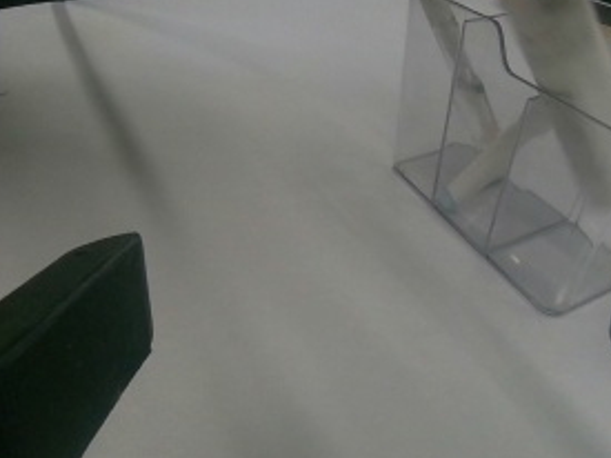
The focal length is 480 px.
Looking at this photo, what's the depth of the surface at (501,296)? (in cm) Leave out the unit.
20.5
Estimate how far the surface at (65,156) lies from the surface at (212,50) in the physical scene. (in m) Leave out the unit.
0.176
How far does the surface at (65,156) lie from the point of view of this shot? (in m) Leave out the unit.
0.293
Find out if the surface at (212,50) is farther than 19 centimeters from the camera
Yes.
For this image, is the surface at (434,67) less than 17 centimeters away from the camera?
No.
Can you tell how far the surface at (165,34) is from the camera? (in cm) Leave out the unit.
44.1
